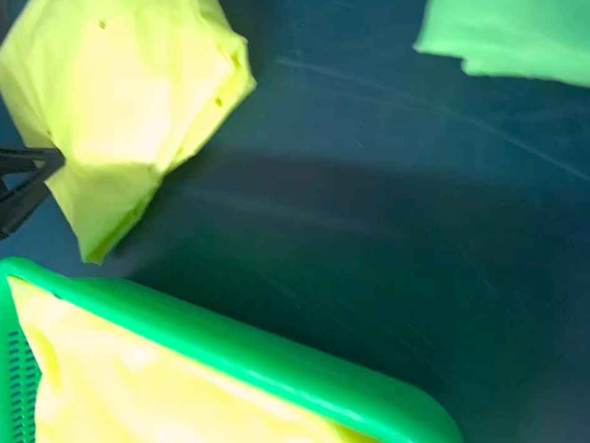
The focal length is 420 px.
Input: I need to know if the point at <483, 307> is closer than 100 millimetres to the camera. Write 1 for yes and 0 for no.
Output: 0
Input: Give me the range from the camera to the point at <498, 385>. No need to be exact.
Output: Roughly 227 millimetres from the viewpoint.
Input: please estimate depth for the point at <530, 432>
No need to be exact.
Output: Somewhere near 222 millimetres.
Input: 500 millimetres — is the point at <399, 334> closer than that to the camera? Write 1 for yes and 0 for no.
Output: 1
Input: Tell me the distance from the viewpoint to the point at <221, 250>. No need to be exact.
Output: About 303 millimetres.
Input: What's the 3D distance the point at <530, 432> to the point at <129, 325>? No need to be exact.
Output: About 214 millimetres, straight-line.
